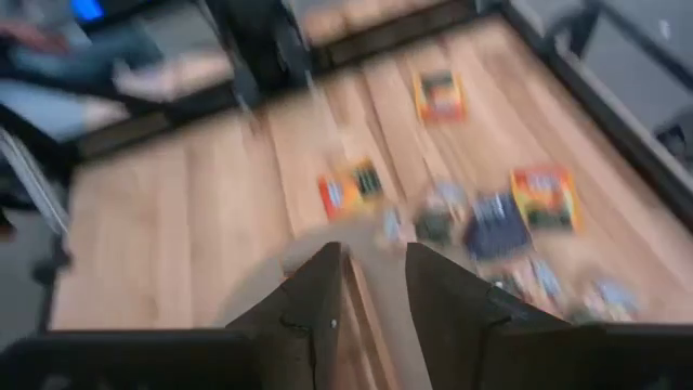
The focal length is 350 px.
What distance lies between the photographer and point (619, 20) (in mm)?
1566

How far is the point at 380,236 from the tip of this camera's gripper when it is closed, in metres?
0.30

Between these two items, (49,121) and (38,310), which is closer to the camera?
(38,310)

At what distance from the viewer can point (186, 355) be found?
35 millimetres

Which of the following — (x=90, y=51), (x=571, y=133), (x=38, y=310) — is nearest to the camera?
(x=571, y=133)

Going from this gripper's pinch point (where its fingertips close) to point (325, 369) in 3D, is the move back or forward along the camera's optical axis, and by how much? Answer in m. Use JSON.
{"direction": "back", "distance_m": 0.039}

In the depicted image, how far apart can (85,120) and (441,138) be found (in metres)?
0.60

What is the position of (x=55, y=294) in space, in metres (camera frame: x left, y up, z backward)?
(0.385, -0.130, -0.464)

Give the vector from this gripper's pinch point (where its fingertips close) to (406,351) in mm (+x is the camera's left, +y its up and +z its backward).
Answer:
(-51, -133, -233)

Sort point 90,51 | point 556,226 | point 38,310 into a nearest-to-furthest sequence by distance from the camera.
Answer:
1. point 556,226
2. point 38,310
3. point 90,51

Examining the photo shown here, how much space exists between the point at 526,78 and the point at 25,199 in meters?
0.79

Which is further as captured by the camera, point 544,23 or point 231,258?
point 544,23

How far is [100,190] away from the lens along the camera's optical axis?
1.767 ft

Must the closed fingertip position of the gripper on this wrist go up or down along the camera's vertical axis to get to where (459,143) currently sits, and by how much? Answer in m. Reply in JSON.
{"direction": "up", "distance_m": 0.086}

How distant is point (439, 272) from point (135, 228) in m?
0.51

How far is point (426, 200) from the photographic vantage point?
0.41 m

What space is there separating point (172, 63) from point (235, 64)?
0.19 metres

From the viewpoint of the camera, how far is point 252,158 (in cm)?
50.4

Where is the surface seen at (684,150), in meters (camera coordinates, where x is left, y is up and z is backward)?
(-0.905, 0.124, -0.921)

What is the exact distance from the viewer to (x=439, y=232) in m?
0.39

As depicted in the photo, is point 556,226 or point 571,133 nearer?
point 556,226

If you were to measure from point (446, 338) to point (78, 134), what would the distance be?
69.9 cm

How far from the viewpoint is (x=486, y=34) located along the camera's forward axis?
52.5 centimetres

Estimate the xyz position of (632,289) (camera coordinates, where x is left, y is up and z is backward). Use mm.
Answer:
(-272, -87, -326)

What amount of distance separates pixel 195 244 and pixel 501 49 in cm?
50.7

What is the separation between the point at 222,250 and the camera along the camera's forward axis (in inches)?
17.38

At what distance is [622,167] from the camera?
386 millimetres
